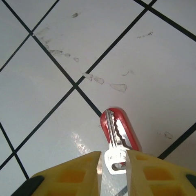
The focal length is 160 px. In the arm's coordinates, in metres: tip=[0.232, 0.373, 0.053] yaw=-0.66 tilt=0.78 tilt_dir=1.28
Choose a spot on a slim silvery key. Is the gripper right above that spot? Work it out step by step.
Slim silvery key: pixel (115, 136)
Spot straight below the gripper: (130, 153)
Gap right in the image ~ -0.011 m
Gap up in the image ~ 0.013 m
Image right, in the arm's axes = (cos(yaw), sin(yaw)) = (cos(-0.66), sin(-0.66)) = (0.790, -0.613)
Image up, in the arm's axes = (-sin(yaw), cos(yaw)) = (0.613, 0.790)
Move = gap right * image right + gap up * image up = -0.011 * (0.790, -0.613) + 0.013 * (0.613, 0.790) = (-0.001, 0.017) m
Target = tip + move = (0.232, 0.373) + (-0.001, 0.017) = (0.231, 0.390) m
Distance to move = sqrt((-0.001)**2 + 0.017**2) = 0.017 m
Lined up (within 0.02 m)? 0.017 < 0.02, so yes
